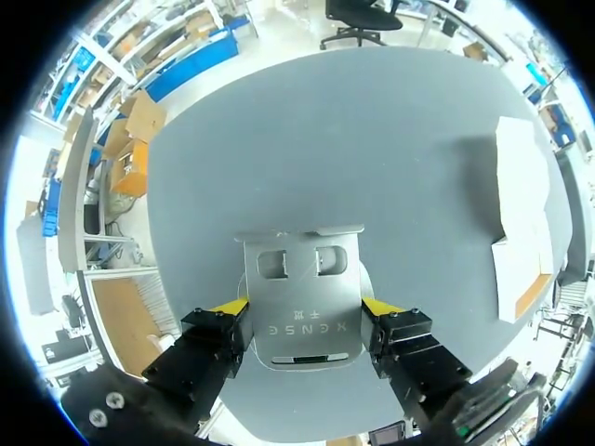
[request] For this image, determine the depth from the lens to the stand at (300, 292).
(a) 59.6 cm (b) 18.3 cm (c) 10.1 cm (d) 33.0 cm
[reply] (c) 10.1 cm
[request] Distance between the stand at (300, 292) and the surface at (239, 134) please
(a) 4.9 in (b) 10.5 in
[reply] (b) 10.5 in
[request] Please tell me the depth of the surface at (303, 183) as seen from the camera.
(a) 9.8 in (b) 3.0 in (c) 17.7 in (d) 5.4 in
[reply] (a) 9.8 in
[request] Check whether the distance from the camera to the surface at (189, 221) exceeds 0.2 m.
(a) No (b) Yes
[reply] (b) Yes
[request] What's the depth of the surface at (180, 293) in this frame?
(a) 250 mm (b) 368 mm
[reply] (a) 250 mm
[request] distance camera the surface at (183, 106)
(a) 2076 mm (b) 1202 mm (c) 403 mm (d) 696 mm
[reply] (b) 1202 mm
